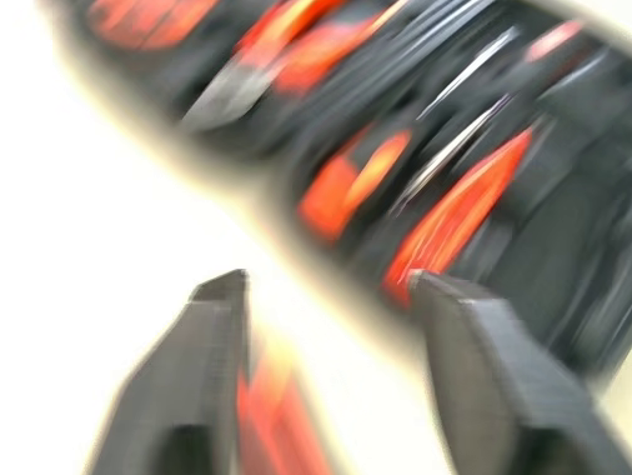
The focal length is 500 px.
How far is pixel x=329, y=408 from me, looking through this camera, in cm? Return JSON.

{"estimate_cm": 17.0}

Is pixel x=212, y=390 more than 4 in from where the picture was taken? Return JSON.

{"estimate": false}

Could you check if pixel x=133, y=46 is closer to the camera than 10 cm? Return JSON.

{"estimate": false}

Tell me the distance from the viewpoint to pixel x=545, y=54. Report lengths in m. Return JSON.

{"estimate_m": 0.282}

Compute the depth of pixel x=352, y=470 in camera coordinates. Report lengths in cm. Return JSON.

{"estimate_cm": 15.9}

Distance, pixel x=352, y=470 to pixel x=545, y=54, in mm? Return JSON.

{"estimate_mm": 245}

